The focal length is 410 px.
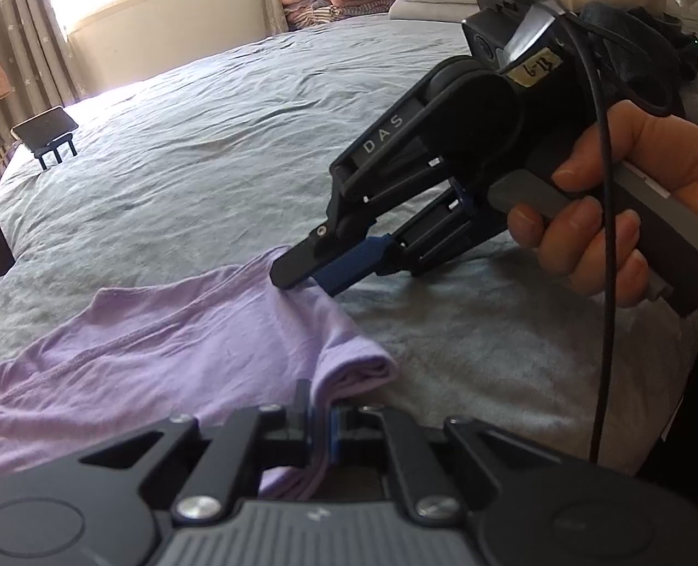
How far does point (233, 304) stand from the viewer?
0.227m

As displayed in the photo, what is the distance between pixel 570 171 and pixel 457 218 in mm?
78

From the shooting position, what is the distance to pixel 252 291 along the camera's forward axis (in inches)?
9.25

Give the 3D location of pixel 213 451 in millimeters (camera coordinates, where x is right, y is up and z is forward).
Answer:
(-27, -35, 76)

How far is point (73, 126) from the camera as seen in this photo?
26.99 inches

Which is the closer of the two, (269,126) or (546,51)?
(546,51)

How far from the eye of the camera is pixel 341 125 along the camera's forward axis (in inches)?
18.17

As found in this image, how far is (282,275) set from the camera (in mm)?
210

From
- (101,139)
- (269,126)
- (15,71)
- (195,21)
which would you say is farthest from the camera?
(195,21)

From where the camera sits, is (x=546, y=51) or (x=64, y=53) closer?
(x=546, y=51)

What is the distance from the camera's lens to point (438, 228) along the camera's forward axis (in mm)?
222

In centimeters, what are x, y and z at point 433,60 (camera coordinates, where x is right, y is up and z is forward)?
(17.2, 43.4, 70.3)

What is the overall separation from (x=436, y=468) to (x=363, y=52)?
96.4cm

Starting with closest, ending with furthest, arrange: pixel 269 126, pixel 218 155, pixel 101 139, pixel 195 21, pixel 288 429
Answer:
pixel 288 429
pixel 218 155
pixel 269 126
pixel 101 139
pixel 195 21

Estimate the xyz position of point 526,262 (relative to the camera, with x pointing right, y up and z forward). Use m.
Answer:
(0.110, 0.013, 0.237)

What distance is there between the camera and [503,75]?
15.1 centimetres

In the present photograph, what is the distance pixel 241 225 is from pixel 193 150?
23.4cm

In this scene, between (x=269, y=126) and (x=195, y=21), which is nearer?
(x=269, y=126)

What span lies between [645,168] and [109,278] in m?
0.358

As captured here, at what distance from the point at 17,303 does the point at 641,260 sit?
0.433 meters

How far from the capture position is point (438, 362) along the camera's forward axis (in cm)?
19.0

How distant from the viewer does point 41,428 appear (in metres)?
0.151

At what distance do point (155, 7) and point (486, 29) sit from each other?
8.594ft
